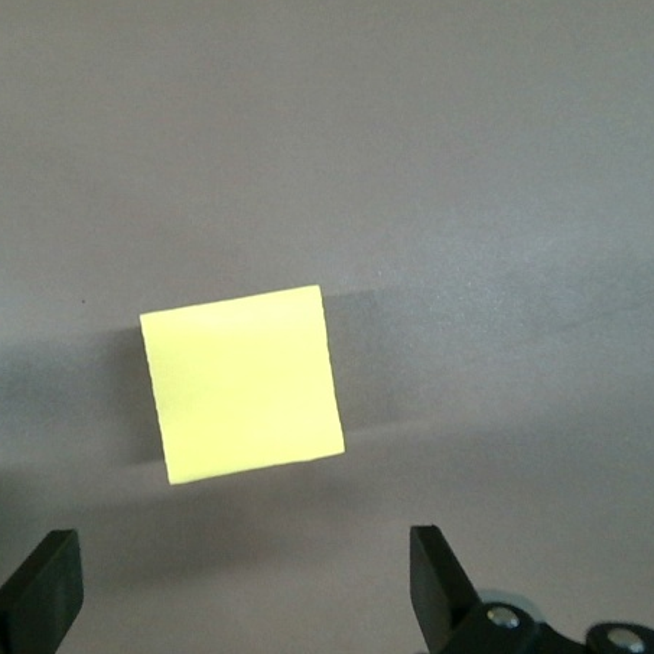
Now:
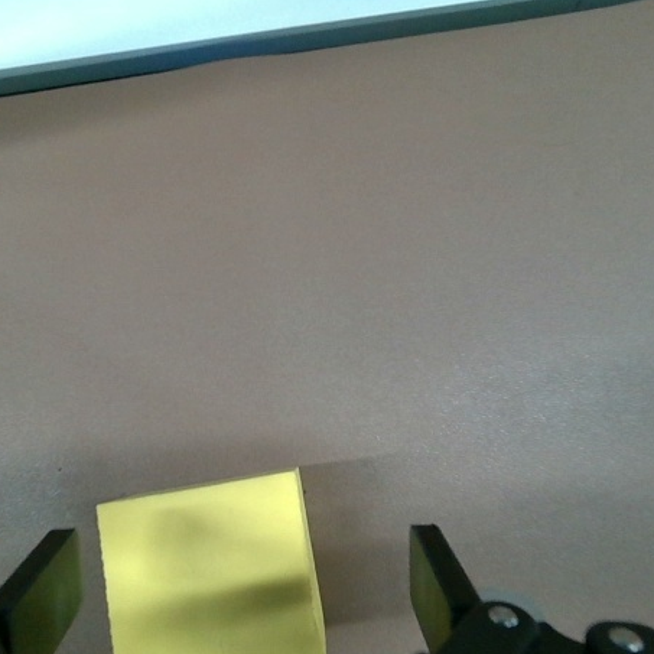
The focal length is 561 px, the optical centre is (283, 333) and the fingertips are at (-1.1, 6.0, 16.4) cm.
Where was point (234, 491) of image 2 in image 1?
[264, 305]
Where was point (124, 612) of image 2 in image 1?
[171, 405]
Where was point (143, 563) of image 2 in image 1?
[185, 365]
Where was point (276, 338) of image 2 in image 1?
[285, 178]
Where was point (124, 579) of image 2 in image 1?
[170, 376]
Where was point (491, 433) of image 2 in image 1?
[482, 271]
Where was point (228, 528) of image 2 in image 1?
[258, 337]
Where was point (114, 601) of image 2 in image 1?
[162, 396]
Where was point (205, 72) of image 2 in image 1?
out of view
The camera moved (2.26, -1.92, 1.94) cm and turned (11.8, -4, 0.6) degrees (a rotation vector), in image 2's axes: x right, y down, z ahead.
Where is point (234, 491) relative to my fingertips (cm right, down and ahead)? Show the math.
Match in image 1: (264, 305)
Lens distortion: small
With the camera's turn undone = (264, 305) rotated by (-11.8, 4, -0.6) degrees = (304, 421)
Shift in x = 304 - 234 = 70 px
Pixels from centre = 304 - 283 = 21 px
Depth = (focal length * move right - pixels from centre * move ahead) / shift = (561 * 2.26 - 21 * 1.94) / 70 = (1267.86 - 40.74) / 70 = 1227.12 / 70 = 17.5 cm
Right of the camera = (x - centre x) * depth / focal length = (234 - 283) * 17.5 / 561 = -1.5 cm
Down from the camera = (y - centre y) * depth / focal length = (491 - 333) * 17.5 / 561 = 4.9 cm
Offset = (right, down, depth) - fingertips = (-1.5, 4.9, 17.5) - (-1.1, 6.0, 16.4) = (-0.4, -1.1, 1.1) cm
Is that point where the fingertips would close? maybe
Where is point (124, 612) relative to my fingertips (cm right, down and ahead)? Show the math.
Match in image 1: (171, 405)
Lens distortion: small
With the camera's turn undone = (171, 405) rotated by (-11.8, 4, -0.6) degrees = (208, 527)
Shift in y = 527 - 612 = -85 px
Pixels from centre = 527 - 333 = 194 px
Depth = (focal length * move down - pixels from centre * move ahead) / shift = (561 * (-1.92) - 194 * 1.94) / (-85) = (-1077.12 - 376.36) / (-85) = -1453.48 / (-85) = 17.1 cm
Right of the camera = (x - centre x) * depth / focal length = (124 - 283) * 17.1 / 561 = -4.8 cm
Down from the camera = (y - centre y) * depth / focal length = (612 - 333) * 17.1 / 561 = 8.5 cm
Offset = (right, down, depth) - fingertips = (-4.8, 8.5, 17.1) - (-1.1, 6.0, 16.4) = (-3.7, 2.5, 0.7) cm
Is that point where the fingertips would close? no
